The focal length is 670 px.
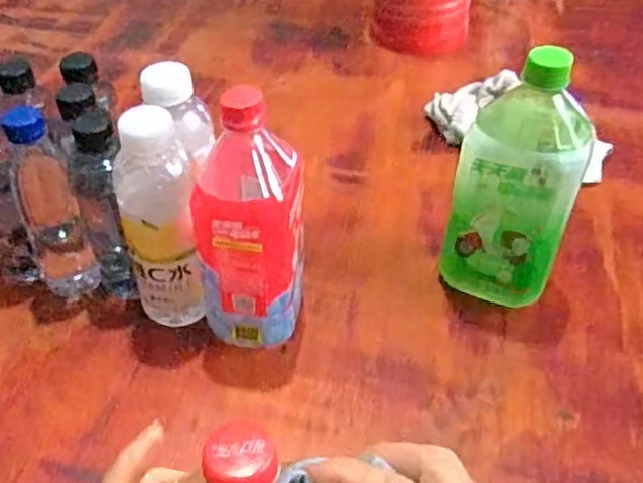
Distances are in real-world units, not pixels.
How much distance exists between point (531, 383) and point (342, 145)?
1.152 feet

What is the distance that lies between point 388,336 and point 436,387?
0.062 m

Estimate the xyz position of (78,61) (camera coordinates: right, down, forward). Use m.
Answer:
(-0.220, -0.163, 0.589)

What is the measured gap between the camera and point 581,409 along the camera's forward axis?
20.99 inches

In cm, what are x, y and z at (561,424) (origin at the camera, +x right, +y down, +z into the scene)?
(17.8, 13.7, 52.4)

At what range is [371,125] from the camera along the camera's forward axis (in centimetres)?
81.3

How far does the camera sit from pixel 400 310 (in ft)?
1.980

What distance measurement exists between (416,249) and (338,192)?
116 mm

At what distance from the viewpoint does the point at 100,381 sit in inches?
21.21

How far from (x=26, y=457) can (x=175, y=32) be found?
694mm

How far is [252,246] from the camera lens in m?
0.484

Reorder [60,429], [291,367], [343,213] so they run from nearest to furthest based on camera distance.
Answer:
[60,429]
[291,367]
[343,213]

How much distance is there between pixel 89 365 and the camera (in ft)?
1.810

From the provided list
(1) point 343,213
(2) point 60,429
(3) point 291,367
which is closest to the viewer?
(2) point 60,429

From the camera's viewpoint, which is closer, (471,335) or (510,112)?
(510,112)

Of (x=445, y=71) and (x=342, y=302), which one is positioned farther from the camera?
(x=445, y=71)

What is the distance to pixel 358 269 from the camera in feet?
2.103

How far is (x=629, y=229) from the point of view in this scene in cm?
68.4

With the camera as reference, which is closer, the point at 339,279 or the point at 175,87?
the point at 175,87

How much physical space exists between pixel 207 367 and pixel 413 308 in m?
0.189

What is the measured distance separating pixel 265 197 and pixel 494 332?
24.8 cm

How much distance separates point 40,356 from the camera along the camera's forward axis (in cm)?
55.4

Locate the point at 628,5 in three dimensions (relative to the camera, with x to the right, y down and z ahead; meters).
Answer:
(0.428, -0.332, 1.015)
